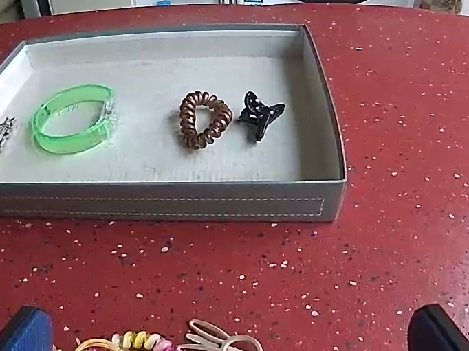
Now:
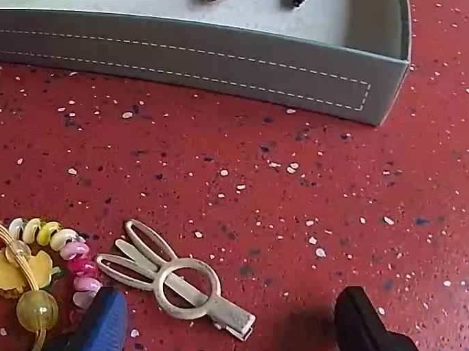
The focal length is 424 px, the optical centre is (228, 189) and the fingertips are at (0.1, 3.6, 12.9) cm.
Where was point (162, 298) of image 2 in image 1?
out of view
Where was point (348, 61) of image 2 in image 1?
[307, 188]
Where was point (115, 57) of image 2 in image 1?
[143, 209]
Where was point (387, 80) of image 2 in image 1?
[334, 193]
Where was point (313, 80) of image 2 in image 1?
[286, 204]
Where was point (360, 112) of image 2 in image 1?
[319, 216]
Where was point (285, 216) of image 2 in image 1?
[287, 296]
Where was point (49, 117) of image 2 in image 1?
[107, 260]
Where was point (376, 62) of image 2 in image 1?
[325, 185]
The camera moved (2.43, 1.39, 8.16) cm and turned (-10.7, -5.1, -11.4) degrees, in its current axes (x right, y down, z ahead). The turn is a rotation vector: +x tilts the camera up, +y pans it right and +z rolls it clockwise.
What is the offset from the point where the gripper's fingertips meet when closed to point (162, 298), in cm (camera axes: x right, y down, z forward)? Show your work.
Match in image 1: out of view, so can't triangulate
Depth ≈ 12.2 cm
Right of the camera = (x − centre x) × depth ÷ focal length = (162 − 228) × 12.2 ÷ 424 = -1.9 cm
Down from the camera = (y − centre y) × depth ÷ focal length = (298 − 189) × 12.2 ÷ 424 = 3.1 cm
From the fingertips = (right, down, depth) − fingertips = (-1.9, 3.1, 12.2) − (0.1, 3.6, 12.9) = (-2.0, -0.5, -0.7) cm
Between the fingers? maybe
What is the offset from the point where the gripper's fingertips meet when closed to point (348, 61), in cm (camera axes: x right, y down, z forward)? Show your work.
Match in image 1: (307, 188)
Lens distortion: too large to triangulate
Depth ≈ 14.4 cm
Right of the camera ≈ 4.4 cm
Down from the camera ≈ -4.6 cm
From the fingertips = (right, down, depth) − fingertips = (4.4, -4.6, 14.4) − (0.1, 3.6, 12.9) = (4.3, -8.2, 1.5) cm
Between the fingers? no
